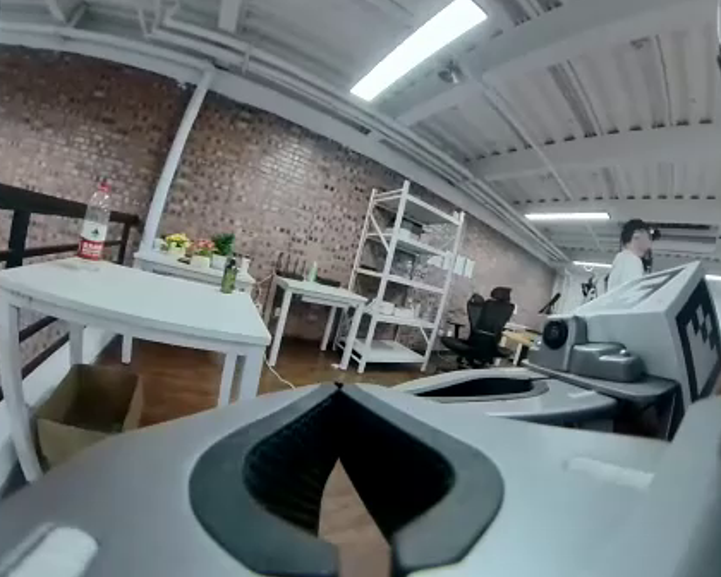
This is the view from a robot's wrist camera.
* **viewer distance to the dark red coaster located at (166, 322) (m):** not in frame
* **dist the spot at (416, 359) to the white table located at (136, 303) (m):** 2.8
